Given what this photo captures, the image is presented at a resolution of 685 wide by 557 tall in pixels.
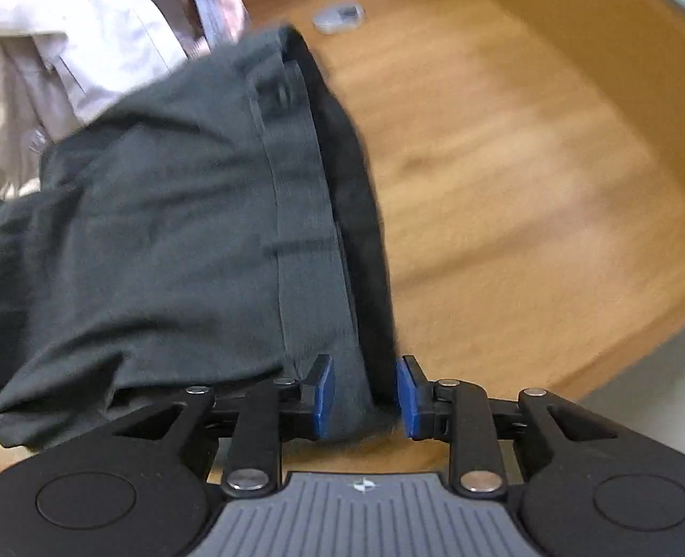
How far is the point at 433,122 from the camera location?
0.941 ft

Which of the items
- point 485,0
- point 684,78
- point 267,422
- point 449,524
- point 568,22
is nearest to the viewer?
point 449,524

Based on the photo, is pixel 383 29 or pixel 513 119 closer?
pixel 513 119

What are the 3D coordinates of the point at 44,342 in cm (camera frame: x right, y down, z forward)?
(-23.8, 5.2, 25.1)

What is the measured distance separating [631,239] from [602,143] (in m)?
0.08

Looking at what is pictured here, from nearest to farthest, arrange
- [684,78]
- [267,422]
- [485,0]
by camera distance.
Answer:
[267,422] < [684,78] < [485,0]

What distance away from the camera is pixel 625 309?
200 millimetres

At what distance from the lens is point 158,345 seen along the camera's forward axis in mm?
229

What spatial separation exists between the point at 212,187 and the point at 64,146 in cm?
24.0

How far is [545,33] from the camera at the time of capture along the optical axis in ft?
0.99

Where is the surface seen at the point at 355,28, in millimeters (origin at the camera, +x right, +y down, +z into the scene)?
(11, -263, 364)

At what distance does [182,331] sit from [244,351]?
0.04 m

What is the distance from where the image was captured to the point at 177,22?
1.297 ft

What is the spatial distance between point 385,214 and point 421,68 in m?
0.16

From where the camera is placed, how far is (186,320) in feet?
0.75

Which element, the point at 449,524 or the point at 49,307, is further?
the point at 49,307

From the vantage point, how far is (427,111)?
0.963ft

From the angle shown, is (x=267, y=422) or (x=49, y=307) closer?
(x=267, y=422)

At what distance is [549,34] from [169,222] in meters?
0.38

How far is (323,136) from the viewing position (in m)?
0.27

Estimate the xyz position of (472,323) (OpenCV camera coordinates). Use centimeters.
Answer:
(7.4, 2.6, 22.1)

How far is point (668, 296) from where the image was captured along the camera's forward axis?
19.3cm

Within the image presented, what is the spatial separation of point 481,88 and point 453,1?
0.16 meters
